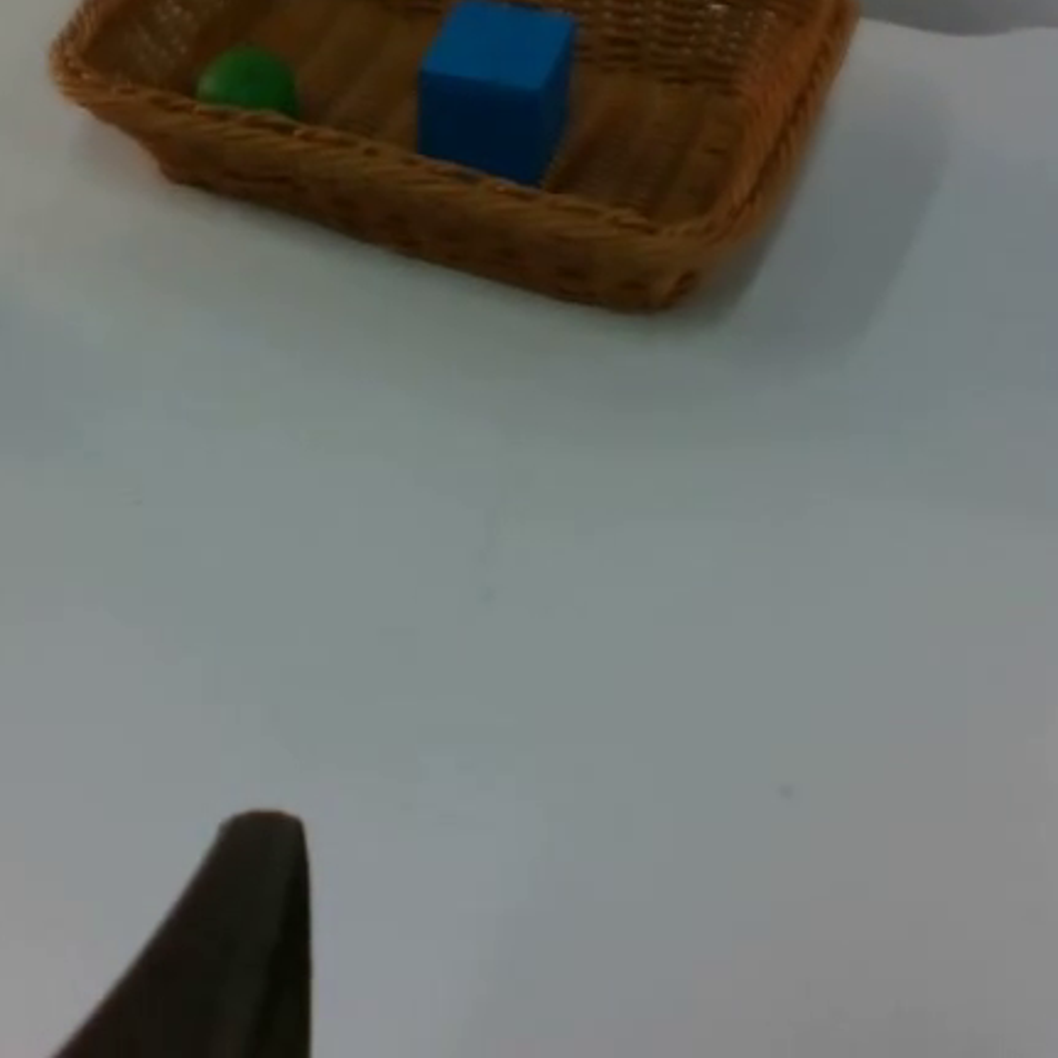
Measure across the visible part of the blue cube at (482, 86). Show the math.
Real span ≈ 6.1 cm
Edges: (422, 75), (569, 103)
Span in the image = sqrt((569 - 422)^2 + (103 - 75)^2) = 150 px
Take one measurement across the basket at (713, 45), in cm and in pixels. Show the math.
Real span ≈ 29.3 cm
Edges: (82, 4), (798, 151)
Span in the image = sqrt((798 - 82)^2 + (151 - 4)^2) = 731 px
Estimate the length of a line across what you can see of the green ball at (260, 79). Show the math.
Real span ≈ 3.7 cm
Edges: (204, 71), (296, 85)
Span in the image = sqrt((296 - 204)^2 + (85 - 71)^2) = 93 px
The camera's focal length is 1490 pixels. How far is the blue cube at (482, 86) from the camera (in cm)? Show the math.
Distance from the camera = focal length * real span / span in the image = 1490 * 6.1 / 150 = 60.6 cm
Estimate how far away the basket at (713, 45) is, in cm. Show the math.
Distance from the camera = focal length * real span / span in the image = 1490 * 29.3 / 731 = 59.7 cm
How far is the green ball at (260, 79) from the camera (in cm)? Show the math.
Distance from the camera = focal length * real span / span in the image = 1490 * 3.7 / 93 = 59.3 cm
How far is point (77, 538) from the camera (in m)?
0.511
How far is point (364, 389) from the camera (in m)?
0.555
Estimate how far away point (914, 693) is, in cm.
46.1
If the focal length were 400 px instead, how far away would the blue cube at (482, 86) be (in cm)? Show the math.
Distance from the camera = focal length * real span / span in the image = 400 * 6.1 / 150 = 16.3 cm
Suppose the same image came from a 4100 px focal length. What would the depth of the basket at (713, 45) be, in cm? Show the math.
Distance from the camera = focal length * real span / span in the image = 4100 * 29.3 / 731 = 164.3 cm
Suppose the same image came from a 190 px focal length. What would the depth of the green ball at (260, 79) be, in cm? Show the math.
Distance from the camera = focal length * real span / span in the image = 190 * 3.7 / 93 = 7.6 cm
